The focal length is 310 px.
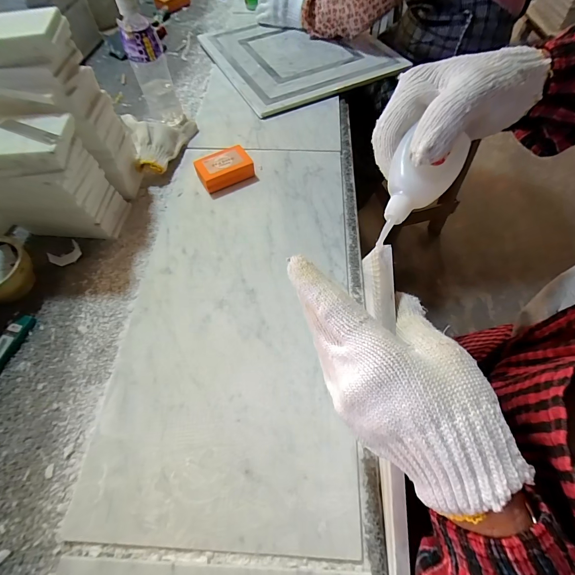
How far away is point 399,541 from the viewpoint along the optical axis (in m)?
0.22

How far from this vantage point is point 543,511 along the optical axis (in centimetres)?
15.2

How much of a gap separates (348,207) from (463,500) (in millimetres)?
461

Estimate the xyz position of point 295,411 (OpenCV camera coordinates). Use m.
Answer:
(0.010, 0.147, 0.364)

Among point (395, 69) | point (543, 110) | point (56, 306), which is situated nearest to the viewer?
point (543, 110)

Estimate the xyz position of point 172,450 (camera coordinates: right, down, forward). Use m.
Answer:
(-0.130, 0.183, 0.347)

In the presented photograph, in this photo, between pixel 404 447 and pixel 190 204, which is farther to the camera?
pixel 190 204

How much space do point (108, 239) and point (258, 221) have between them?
25.0cm

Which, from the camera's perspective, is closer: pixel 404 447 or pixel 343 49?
pixel 404 447

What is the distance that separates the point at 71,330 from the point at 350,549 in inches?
17.13

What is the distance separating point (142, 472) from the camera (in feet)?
1.10

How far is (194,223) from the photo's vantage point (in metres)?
0.52

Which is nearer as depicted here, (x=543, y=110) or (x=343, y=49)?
(x=543, y=110)

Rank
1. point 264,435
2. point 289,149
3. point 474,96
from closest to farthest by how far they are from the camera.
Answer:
point 474,96
point 264,435
point 289,149

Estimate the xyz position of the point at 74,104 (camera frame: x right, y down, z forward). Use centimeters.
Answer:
(-28.5, -24.5, 41.3)

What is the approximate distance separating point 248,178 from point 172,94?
284 millimetres

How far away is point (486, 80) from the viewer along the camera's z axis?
0.19 meters

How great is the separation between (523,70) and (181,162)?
54.7cm

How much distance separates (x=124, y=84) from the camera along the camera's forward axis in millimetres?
771

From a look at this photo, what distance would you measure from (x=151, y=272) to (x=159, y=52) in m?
0.43

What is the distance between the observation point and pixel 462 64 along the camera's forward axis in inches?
8.17

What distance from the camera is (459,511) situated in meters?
0.15

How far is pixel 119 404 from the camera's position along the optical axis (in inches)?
14.61
